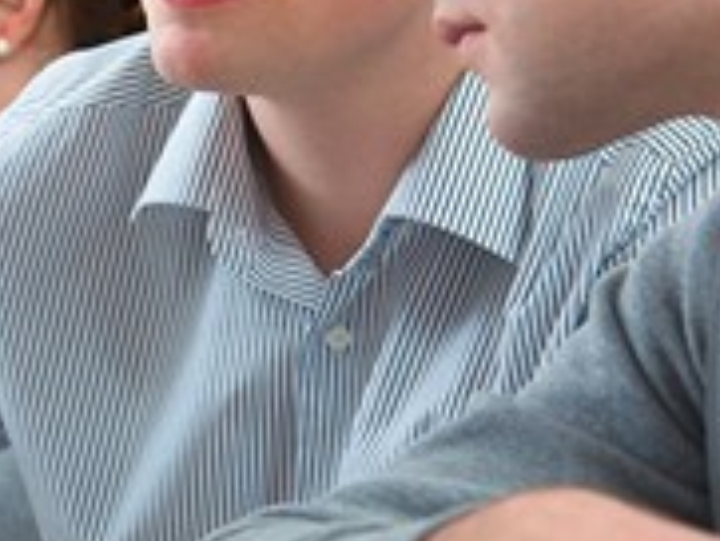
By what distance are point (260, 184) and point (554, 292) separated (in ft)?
0.74

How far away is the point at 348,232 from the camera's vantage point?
165 cm

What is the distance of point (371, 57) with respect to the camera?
1662 millimetres

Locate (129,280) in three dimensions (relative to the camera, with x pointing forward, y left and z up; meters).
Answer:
(1.66, 0.13, -0.01)

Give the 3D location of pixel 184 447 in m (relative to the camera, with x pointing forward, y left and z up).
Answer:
(1.61, 0.09, -0.09)

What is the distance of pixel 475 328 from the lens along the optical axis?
5.07ft

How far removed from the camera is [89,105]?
1.72 m

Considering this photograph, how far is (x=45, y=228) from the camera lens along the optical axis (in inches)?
65.5

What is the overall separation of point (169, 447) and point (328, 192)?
165 millimetres

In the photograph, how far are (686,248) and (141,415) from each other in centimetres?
51

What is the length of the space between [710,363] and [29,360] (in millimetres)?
580

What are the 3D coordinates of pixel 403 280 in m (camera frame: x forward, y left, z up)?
(1.59, -0.02, -0.01)

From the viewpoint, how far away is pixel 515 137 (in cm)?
112

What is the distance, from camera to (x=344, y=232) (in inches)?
65.0

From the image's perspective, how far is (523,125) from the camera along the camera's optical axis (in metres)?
1.11

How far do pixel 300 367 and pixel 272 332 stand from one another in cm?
3

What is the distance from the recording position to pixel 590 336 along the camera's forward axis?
4.04ft

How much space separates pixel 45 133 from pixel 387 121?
0.65 ft
